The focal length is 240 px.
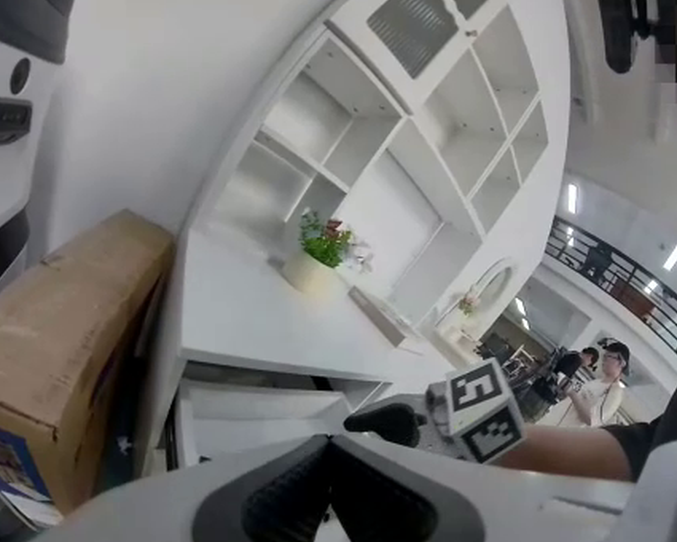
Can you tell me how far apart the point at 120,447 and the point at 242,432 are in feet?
2.06

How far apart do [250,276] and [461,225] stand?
40.09 inches

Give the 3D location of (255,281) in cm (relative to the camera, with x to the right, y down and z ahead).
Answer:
(-15.6, 1.7, 44.1)

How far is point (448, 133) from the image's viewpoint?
972 millimetres

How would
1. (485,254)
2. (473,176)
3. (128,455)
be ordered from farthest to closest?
(485,254) → (473,176) → (128,455)

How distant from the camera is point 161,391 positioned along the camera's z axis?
235 millimetres

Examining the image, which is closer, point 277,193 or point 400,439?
point 400,439

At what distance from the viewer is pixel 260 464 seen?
0.06 m

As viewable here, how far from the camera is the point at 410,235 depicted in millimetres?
1166

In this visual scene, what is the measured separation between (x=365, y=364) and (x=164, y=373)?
325mm

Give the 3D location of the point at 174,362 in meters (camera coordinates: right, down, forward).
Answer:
(-0.174, 0.090, 0.208)

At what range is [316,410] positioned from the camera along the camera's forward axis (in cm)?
46.1

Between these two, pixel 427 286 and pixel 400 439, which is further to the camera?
pixel 427 286

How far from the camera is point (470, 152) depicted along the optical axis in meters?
0.90

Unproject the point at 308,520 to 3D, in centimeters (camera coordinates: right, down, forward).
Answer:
(-1.2, 9.8, 6.3)

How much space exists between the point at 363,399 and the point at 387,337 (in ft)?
0.71

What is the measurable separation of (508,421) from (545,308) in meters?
5.68

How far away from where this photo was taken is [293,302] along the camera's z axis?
18.40 inches

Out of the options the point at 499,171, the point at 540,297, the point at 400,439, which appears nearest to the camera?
the point at 400,439

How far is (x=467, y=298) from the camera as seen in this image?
1653mm

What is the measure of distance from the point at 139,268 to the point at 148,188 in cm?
33.4

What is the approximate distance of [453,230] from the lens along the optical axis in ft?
3.84

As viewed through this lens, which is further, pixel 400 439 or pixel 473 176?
pixel 473 176
